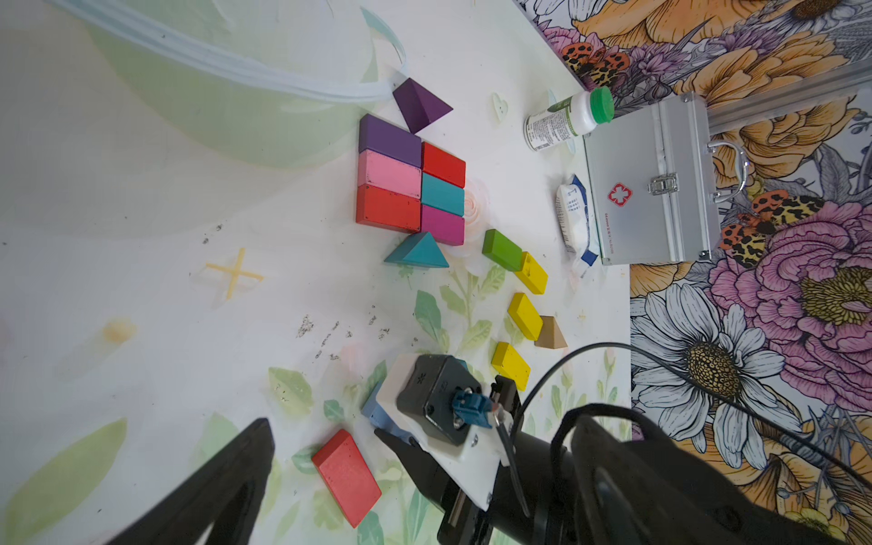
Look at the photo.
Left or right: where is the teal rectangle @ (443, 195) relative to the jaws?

Right.

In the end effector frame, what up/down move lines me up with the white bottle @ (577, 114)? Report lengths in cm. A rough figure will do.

7 centimetres up.

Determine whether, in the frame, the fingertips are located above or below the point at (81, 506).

Above.

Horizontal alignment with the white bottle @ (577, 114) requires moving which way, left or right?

Right.

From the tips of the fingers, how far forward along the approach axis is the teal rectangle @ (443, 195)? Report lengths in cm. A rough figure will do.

25 centimetres.

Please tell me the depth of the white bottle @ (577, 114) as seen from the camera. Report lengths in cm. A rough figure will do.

39 centimetres.

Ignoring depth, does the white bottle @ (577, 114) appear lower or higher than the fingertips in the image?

Higher.

